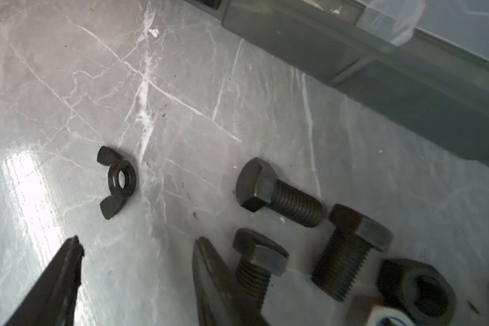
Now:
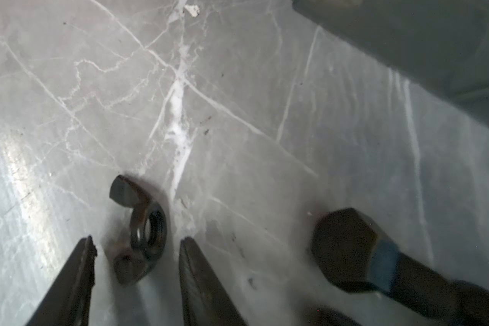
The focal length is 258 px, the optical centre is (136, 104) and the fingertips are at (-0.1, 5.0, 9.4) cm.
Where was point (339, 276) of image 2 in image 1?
[244, 199]
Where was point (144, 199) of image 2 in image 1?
[118, 157]
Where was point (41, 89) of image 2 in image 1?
[50, 91]
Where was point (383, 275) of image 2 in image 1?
[266, 192]
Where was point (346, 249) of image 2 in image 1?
[248, 181]
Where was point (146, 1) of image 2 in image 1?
[122, 28]
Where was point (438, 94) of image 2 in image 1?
[323, 81]
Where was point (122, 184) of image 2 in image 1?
[104, 150]
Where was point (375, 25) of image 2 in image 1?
[269, 37]
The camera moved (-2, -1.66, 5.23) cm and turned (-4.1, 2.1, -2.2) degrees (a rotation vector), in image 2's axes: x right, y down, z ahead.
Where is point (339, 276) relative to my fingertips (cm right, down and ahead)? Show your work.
In image 1: (244, 199)
Lens distortion: small
Without the rotation = (244, 199) rotated by (4.1, -2.1, 2.2) degrees = (227, 181)
Disparity in x = 227 - 339 = -112 px
Pixels from centre = 227 - 136 = 91 px
Depth = (focal length * move right - pixels from centre * move ahead) / disparity = (258 * (-2) - 91 * 5.23) / (-112) = (-516 - 475.93) / (-112) = -991.93 / (-112) = 8.9 cm
Right of the camera: about 7.0 cm
Down from the camera: about 5.6 cm
From the fingertips = (right, down, depth) - fingertips = (7.0, 5.6, 8.9) - (-0.1, 5.0, 9.4) = (7.1, 0.6, -0.5) cm
Would closing now pinch that exact spot? no
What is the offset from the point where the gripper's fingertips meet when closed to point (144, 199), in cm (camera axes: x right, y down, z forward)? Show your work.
In image 1: (118, 157)
Lens distortion: small
Without the rotation = (118, 157) rotated by (4.1, -2.1, 2.2) degrees = (107, 137)
Disparity in y = 137 - 199 = -62 px
Pixels from centre = 137 - 104 = 33 px
Depth = (focal length * move down - pixels from centre * move ahead) / disparity = (258 * (-1.66) - 33 * 5.23) / (-62) = (-428.28 - 172.59) / (-62) = -600.87 / (-62) = 9.7 cm
Right of the camera: about 0.3 cm
Down from the camera: about 3.4 cm
From the fingertips = (right, down, depth) - fingertips = (0.3, 3.4, 9.7) - (-0.1, 5.0, 9.4) = (0.4, -1.6, 0.3) cm
Would closing now pinch that exact spot? maybe
